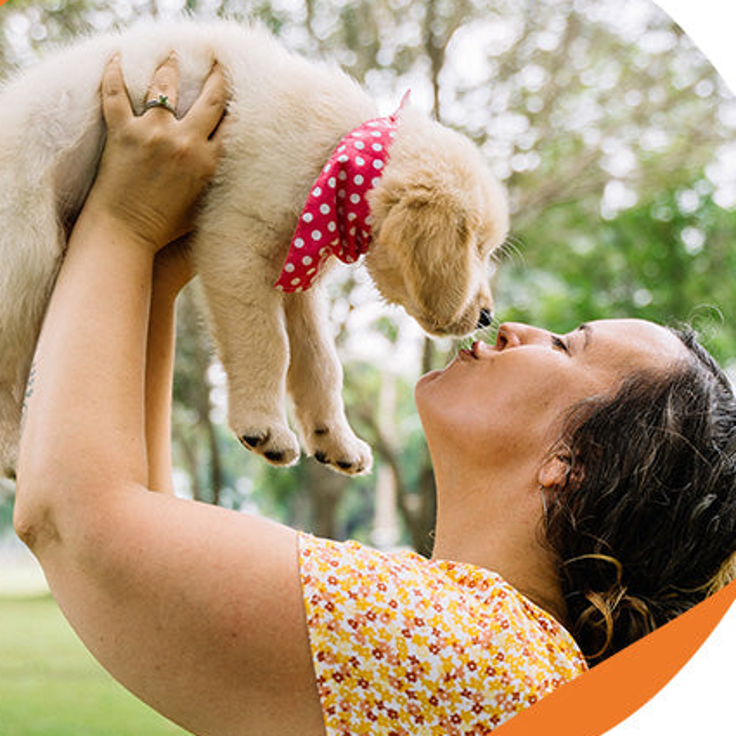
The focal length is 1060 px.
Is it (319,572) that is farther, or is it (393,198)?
(393,198)

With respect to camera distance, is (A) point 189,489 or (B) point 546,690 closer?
(B) point 546,690

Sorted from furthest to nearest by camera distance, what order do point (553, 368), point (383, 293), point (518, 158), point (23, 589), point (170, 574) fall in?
point (518, 158) → point (23, 589) → point (383, 293) → point (553, 368) → point (170, 574)

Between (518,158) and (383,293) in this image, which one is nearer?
(383,293)

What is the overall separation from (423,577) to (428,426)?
32cm

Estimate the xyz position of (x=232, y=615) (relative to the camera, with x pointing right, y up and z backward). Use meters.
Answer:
(-0.18, -0.34, -1.43)

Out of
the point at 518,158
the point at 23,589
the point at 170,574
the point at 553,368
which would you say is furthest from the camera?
the point at 518,158

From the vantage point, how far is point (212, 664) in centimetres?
144

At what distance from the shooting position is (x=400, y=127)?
1.97 meters

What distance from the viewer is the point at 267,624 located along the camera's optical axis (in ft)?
4.71

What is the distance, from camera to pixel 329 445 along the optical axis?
2.10 m

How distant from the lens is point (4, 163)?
6.20 ft

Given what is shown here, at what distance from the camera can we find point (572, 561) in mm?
1677

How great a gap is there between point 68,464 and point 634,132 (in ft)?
13.7

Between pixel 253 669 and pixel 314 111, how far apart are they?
1.07 meters

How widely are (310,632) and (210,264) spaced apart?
0.78m

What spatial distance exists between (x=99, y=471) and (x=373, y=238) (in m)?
0.73

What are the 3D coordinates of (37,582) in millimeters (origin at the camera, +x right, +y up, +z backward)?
(-1006, -653, -3201)

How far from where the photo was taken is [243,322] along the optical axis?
197cm

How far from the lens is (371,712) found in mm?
1462

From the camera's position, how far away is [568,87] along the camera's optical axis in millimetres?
4783

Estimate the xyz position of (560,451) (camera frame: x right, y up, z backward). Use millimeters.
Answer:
(308, -133, -1703)

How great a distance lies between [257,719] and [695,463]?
0.80 m
